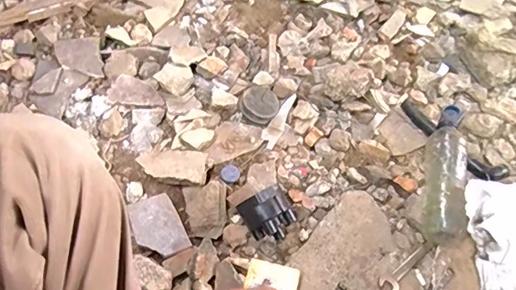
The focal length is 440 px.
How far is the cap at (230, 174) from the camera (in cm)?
73.5
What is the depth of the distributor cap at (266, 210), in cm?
66.5
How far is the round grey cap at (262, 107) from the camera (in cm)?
80.1
